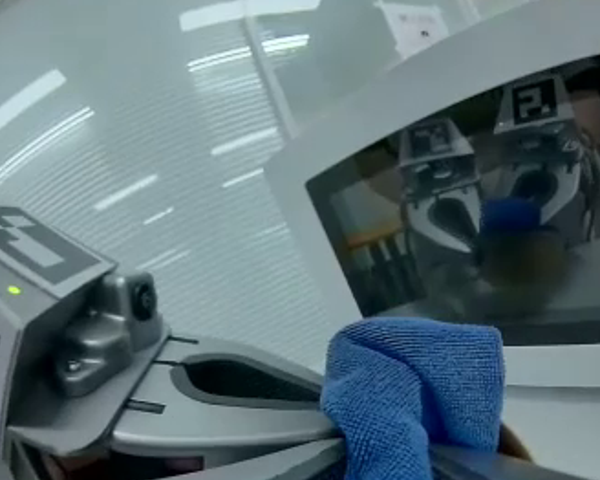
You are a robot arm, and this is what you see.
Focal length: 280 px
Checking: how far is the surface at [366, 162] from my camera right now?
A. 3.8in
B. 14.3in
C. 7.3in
C. 7.3in
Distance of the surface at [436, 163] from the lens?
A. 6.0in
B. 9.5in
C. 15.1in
A. 6.0in
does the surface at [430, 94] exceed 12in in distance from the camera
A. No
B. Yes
A. No
